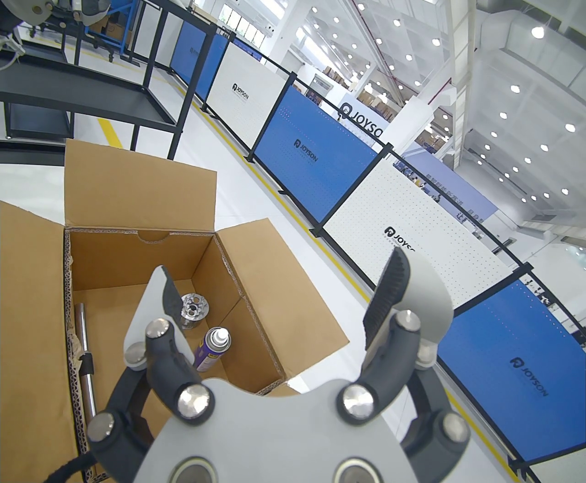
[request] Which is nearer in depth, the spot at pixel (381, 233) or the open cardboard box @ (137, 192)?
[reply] open cardboard box @ (137, 192)
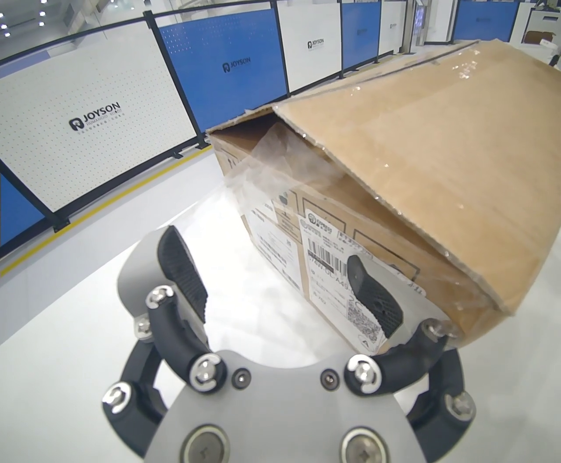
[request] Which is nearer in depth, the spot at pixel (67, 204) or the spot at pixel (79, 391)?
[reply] spot at pixel (79, 391)
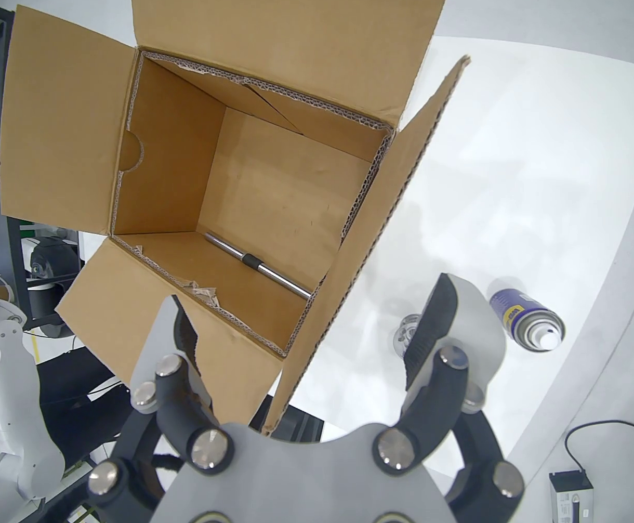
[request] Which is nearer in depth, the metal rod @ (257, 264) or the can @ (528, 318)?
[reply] can
